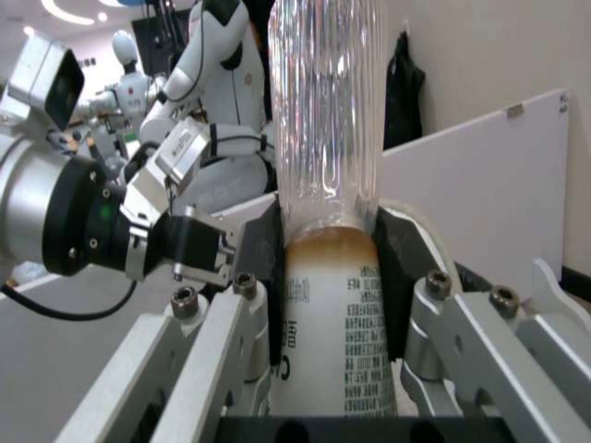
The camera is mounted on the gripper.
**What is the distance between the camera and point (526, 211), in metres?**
The camera is 0.736m from point (526, 211).

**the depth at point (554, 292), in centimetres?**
Approximately 74.2cm.

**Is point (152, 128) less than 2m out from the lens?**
Yes.

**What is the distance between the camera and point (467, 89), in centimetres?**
Depth: 99.0cm.

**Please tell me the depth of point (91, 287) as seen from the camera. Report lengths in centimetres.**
Its depth is about 48.6cm.

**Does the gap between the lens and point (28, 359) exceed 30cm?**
Yes.

